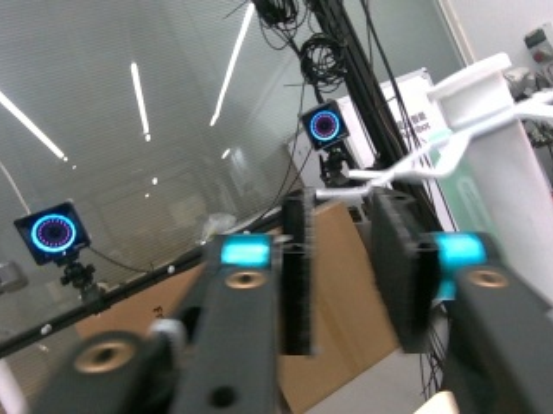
The distance between the lens and the spot at pixel x=59, y=249 is 1.00 metres.
The spot at pixel x=57, y=147 appears at a camera distance of 2.57 metres.
The distance from the camera to the spot at pixel x=31, y=18 is 2.58 metres.
Between the spot at pixel x=346, y=249 and the spot at pixel x=156, y=238, the one lying at greater depth is the spot at pixel x=156, y=238.
